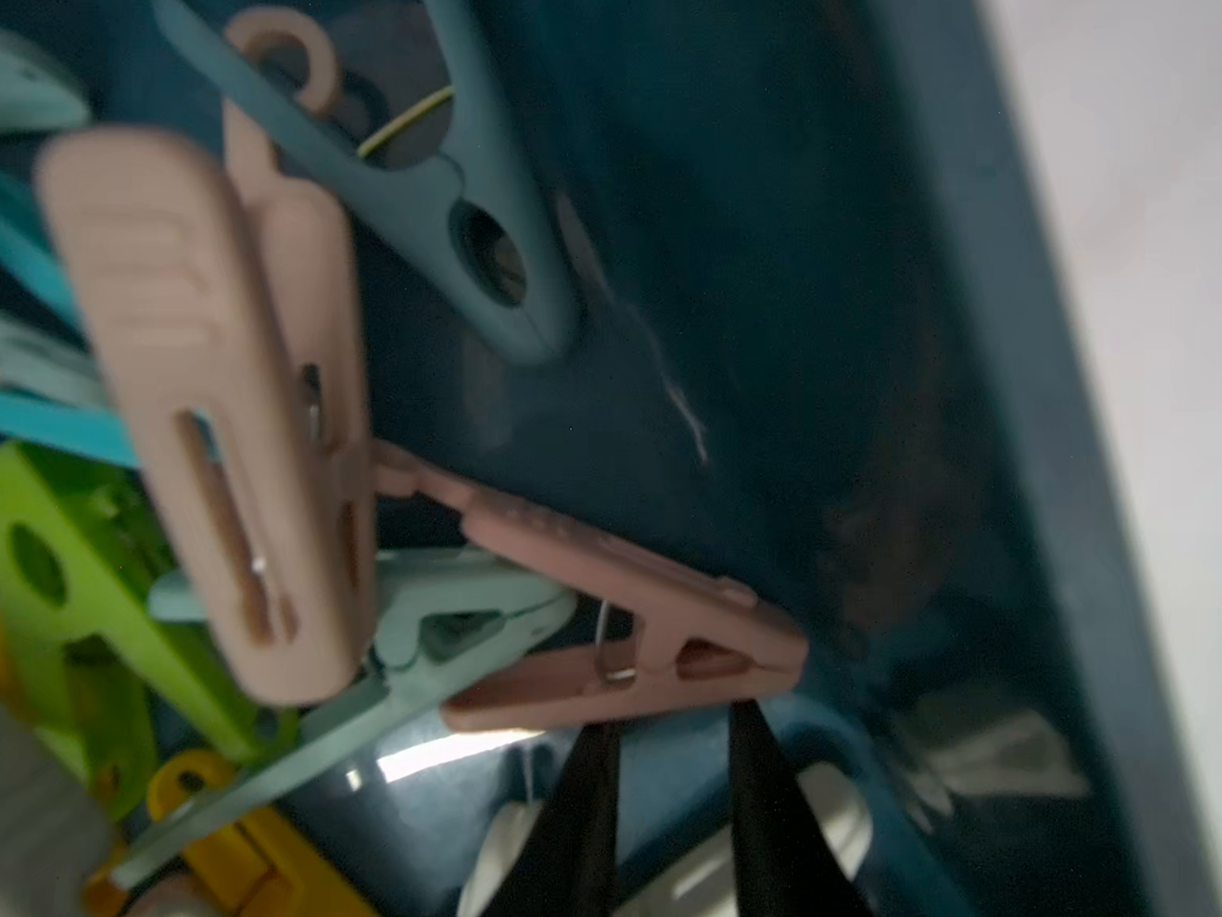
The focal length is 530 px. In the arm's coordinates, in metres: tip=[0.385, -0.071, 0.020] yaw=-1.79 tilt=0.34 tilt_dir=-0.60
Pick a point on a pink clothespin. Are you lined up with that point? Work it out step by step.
Pink clothespin: at (537, 550)
Where the gripper would land: (673, 723)
Offset right in the picture: about -0.022 m
Offset up in the picture: about 0.037 m
Picture right, in the arm's axes = (cos(yaw), sin(yaw)) = (cos(-1.79), sin(-1.79)) = (-0.217, -0.976)
Picture up, in the arm's axes = (-sin(yaw), cos(yaw)) = (0.976, -0.217)
Move = offset right * picture right + offset up * picture up = -0.022 * (-0.217, -0.976) + 0.037 * (0.976, -0.217) = (0.041, 0.013) m
New position = tip + move = (0.385, -0.071) + (0.041, 0.013) = (0.426, -0.058) m
Distance to move = sqrt(0.041^2 + 0.013^2) = 0.043 m
Lined up (within 0.02 m)? 0.043 >= 0.02, so no
